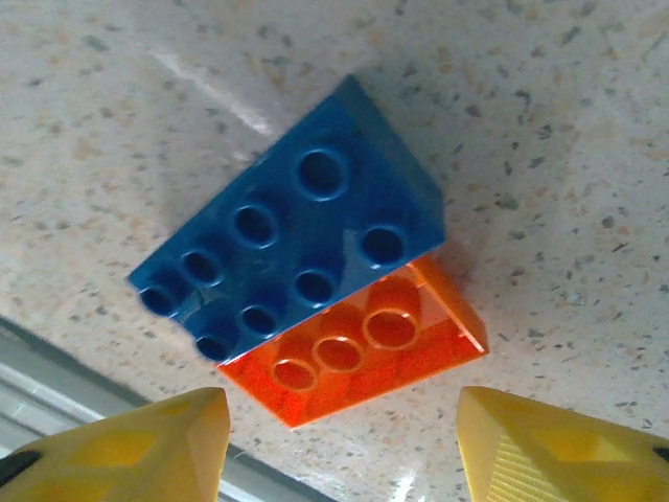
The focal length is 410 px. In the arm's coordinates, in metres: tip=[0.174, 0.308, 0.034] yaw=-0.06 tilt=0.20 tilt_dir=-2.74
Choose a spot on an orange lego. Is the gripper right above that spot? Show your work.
Orange lego: at (408, 328)
Spot straight below the gripper: (350, 369)
Offset right in the image ≈ 0.013 m
Offset up in the image ≈ 0.014 m
Image right, in the arm's axes = (cos(yaw), sin(yaw)) = (cos(-0.06), sin(-0.06)) = (0.998, -0.060)
Image up, in the arm's axes = (-sin(yaw), cos(yaw)) = (0.060, 0.998)
Move = offset right × image right + offset up × image up = 0.013 × (0.998, -0.060) + 0.014 × (0.060, 0.998) = (0.014, 0.013) m
Goal = tip + move = (0.174, 0.308) + (0.014, 0.013) = (0.188, 0.321) m
Distance to move = √(0.014² + 0.013²) = 0.019 m
Lined up (within 0.02 m)? 0.019 < 0.02, so yes
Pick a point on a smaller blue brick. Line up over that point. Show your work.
Smaller blue brick: at (338, 206)
Spot straight below the gripper: (350, 369)
Offset right in the image ≈ -0.001 m
Offset up in the image ≈ 0.048 m
Image right, in the arm's axes = (cos(yaw), sin(yaw)) = (cos(-0.06), sin(-0.06)) = (0.998, -0.060)
Image up, in the arm's axes = (-sin(yaw), cos(yaw)) = (0.060, 0.998)
Move = offset right × image right + offset up × image up = -0.001 × (0.998, -0.060) + 0.048 × (0.060, 0.998) = (0.002, 0.048) m
Goal = tip + move = (0.174, 0.308) + (0.002, 0.048) = (0.176, 0.356) m
Distance to move = √(0.002² + 0.048²) = 0.048 m
Lined up already (within 0.02 m)? 0.048 ≥ 0.02, so no
